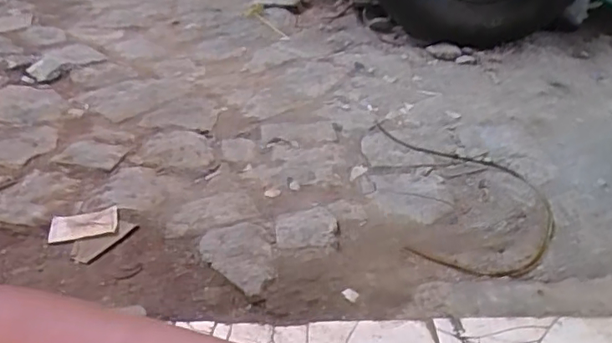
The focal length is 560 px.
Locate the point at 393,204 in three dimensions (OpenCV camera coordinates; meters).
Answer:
(0.169, 0.063, 1.077)

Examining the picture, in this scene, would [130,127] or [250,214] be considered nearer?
[250,214]

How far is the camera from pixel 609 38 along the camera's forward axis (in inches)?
60.50

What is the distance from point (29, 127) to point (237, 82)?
50.5 centimetres

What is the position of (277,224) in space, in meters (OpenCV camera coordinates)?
(-0.052, 0.095, 1.007)

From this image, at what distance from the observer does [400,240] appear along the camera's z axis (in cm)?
100.4

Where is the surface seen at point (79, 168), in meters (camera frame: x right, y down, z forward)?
(-0.452, -0.007, 1.117)

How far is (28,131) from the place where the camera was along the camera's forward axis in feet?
3.946

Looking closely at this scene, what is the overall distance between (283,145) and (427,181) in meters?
0.321

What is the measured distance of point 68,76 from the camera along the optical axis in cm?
138.6

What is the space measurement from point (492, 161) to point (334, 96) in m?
0.426

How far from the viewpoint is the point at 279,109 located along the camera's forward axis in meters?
1.340

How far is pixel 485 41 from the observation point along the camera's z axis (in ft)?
4.813

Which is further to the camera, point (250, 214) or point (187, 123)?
point (187, 123)

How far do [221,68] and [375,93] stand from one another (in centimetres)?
43.5

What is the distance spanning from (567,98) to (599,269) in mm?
546

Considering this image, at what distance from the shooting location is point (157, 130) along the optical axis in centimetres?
124.8

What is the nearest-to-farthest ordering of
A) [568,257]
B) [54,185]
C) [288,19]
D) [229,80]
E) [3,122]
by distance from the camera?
[568,257] → [54,185] → [3,122] → [229,80] → [288,19]

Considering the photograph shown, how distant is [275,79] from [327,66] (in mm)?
149

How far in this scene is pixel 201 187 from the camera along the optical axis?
1.102m

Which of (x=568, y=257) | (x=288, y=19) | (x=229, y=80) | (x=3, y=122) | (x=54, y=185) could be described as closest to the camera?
(x=568, y=257)

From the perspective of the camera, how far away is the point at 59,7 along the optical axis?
67.15 inches

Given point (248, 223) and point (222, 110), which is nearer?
point (248, 223)
